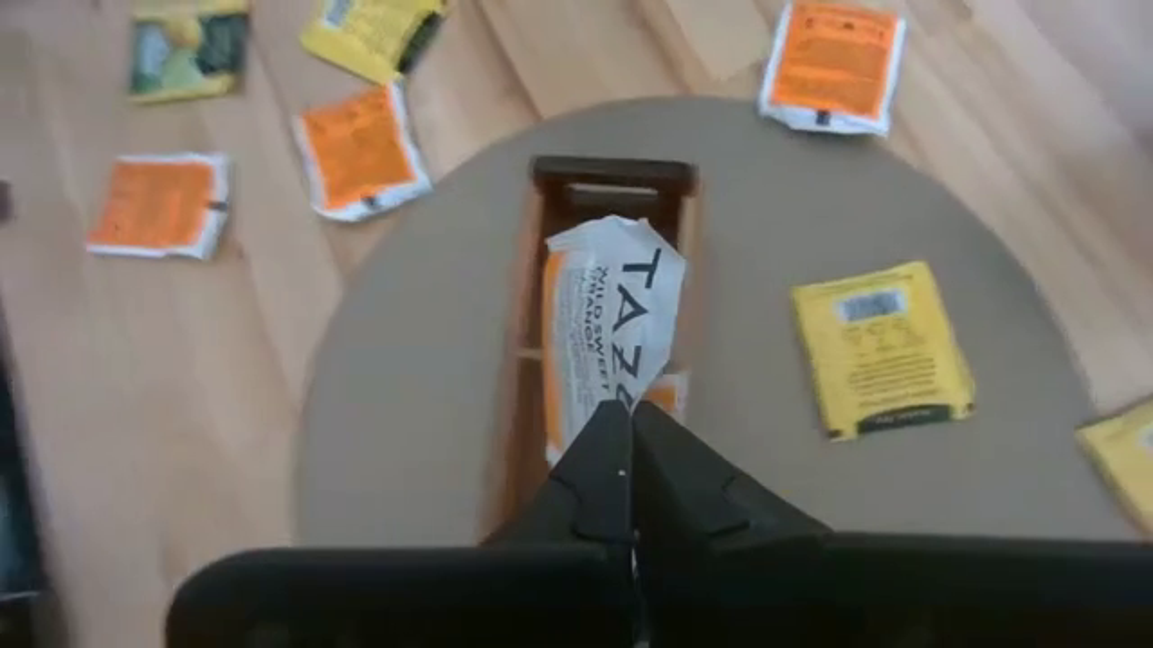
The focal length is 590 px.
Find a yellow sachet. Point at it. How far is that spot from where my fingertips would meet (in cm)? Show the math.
Where the fingertips would meet: pixel (628, 426), depth ≈ 10.9 cm
Yellow sachet: pixel (890, 369), depth ≈ 26.8 cm
Ahead = object depth − fingertip depth = 26.8 − 10.9 = 15.9 cm
Right of the fingertips ≈ 13.7 cm
Down from the fingertips ≈ 0.1 cm
Straight-line distance = √(ahead² + right² + down²) = √(15.9² + 13.7² + 0.1²) = 21.0 cm
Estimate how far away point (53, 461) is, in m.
0.315
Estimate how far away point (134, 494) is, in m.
0.305
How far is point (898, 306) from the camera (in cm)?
27.4
